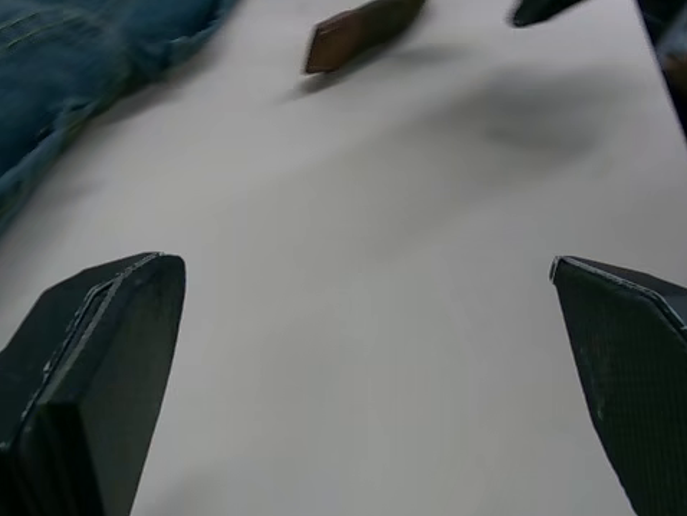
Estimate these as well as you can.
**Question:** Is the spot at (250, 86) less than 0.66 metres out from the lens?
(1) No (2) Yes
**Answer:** 2

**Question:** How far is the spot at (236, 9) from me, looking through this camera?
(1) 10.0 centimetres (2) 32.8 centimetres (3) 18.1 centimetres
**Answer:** 2

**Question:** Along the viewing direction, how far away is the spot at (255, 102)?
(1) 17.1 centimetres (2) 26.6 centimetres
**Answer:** 2

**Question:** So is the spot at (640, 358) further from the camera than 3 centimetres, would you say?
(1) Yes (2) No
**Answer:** 1

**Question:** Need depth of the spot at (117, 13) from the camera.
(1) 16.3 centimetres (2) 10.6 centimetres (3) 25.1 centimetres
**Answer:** 3

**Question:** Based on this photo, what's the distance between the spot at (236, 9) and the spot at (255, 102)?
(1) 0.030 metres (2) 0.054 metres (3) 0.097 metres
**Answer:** 3

